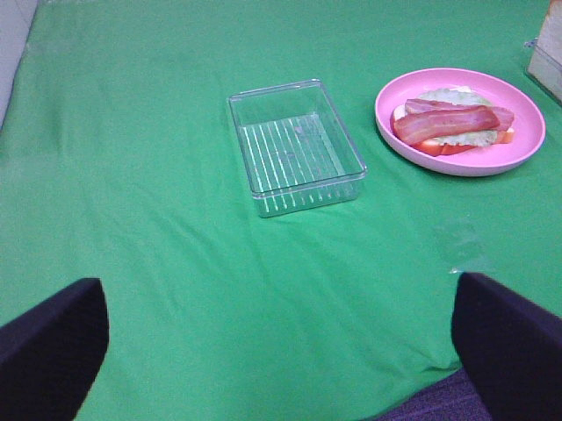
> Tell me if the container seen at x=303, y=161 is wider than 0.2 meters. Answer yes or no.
No.
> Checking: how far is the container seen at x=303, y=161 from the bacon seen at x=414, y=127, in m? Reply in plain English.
As the crow flies, the container seen at x=303, y=161 to the bacon seen at x=414, y=127 is 0.150 meters.
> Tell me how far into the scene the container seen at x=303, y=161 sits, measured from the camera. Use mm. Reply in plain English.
From the lens, the container seen at x=303, y=161 is about 562 millimeters away.
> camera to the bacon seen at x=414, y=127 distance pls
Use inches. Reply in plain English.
From the viewpoint of this photo, the bacon seen at x=414, y=127 is 22.1 inches away.
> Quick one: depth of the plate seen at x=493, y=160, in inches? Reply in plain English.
The depth of the plate seen at x=493, y=160 is 21.4 inches.
